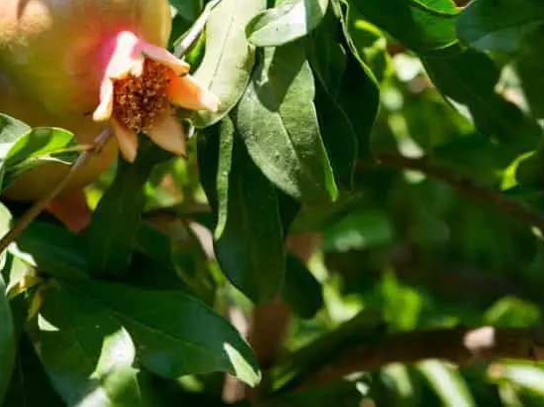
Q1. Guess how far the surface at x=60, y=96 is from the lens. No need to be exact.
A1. 20 in from the camera.

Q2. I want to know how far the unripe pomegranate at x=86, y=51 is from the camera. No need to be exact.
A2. It's about 20 in away.

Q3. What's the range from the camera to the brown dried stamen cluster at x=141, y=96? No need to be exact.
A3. It's about 20 in away.

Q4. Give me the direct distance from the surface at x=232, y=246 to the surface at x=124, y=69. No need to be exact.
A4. Looks like 3 in.

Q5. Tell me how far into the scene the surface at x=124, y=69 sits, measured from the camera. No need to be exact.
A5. 19 in or so.

